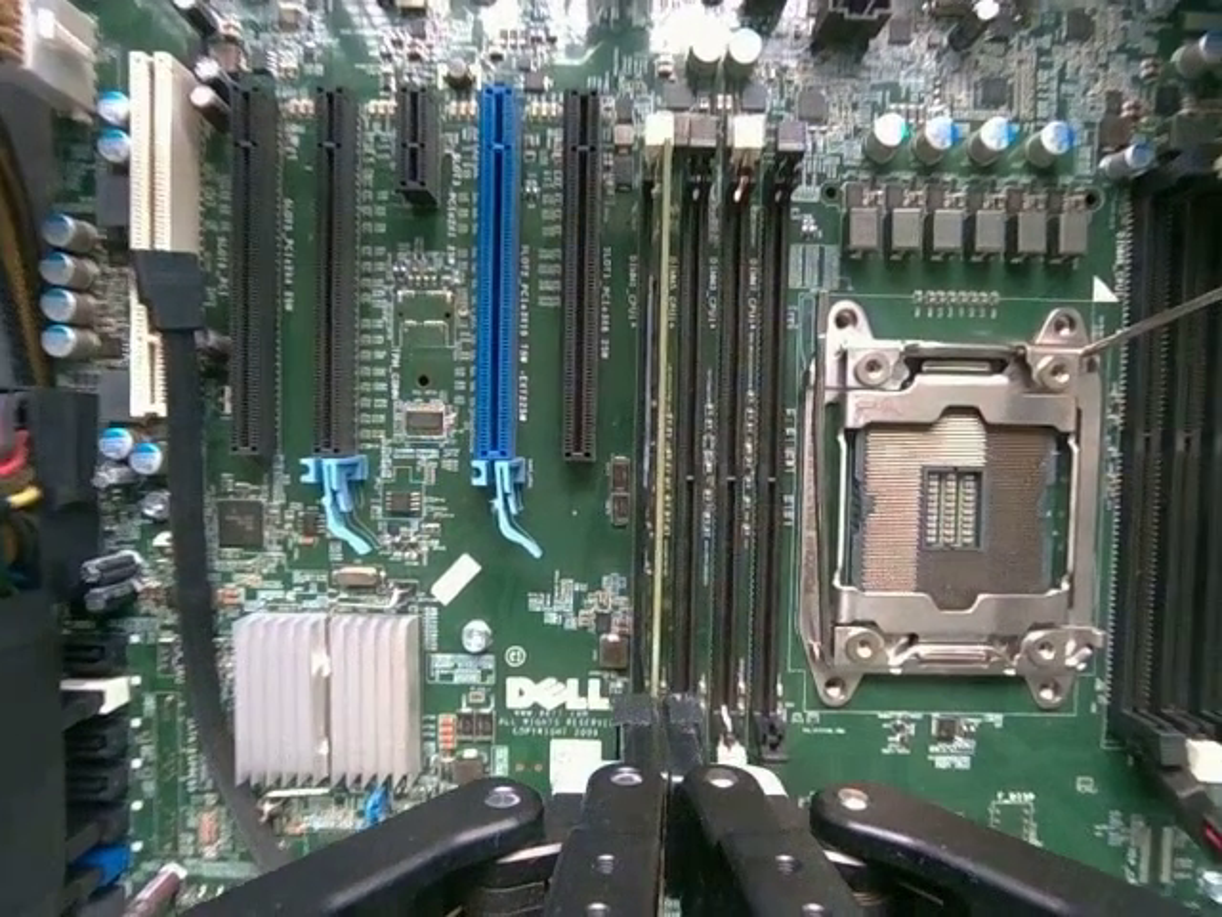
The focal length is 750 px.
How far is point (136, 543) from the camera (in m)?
0.195
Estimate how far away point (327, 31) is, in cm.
18.9
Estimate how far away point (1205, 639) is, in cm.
19.1
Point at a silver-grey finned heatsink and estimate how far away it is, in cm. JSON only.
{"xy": [325, 698], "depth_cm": 18.8}
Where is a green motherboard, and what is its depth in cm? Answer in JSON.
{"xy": [440, 287], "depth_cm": 19.2}
